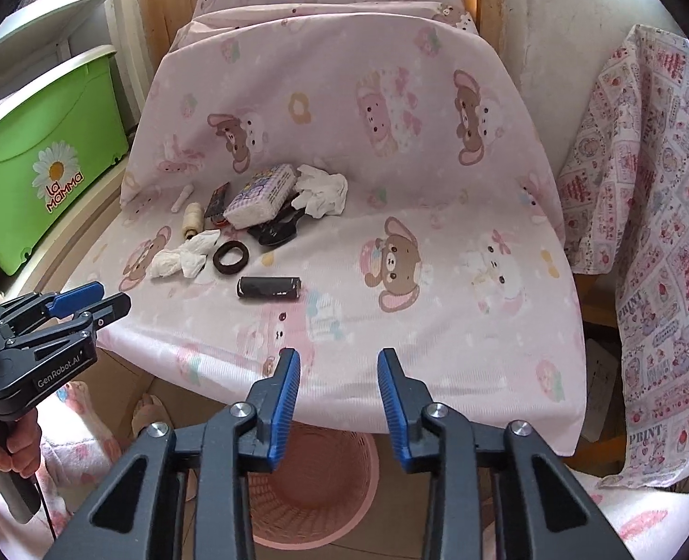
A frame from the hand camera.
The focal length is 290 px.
1. Is the spot at pixel (392, 120) more distant from the camera than 40 cm?
No.
2. What's the distance to the spot at pixel (420, 317) from the camera position in centimetres? Number only.
19.9
3. What is the distance between the camera and the spot at pixel (301, 316) in centimetres? Number only.
20.5
4. Give me the depth of the spot at pixel (280, 297). [centimetres] Number only.
21.7
5. distance camera the spot at pixel (485, 394)
[centimetres] Number only.
15.9
6. Work out how far the spot at pixel (290, 474) is from the spot at pixel (301, 316). [centimetres] Number only.
43.7
7. So how far is the spot at pixel (280, 297) from the spot at pixel (485, 394) in centimetres? Number only.
16.4
8. Is the spot at pixel (461, 504) at a shallower depth than the spot at pixel (290, 474)?
Yes.
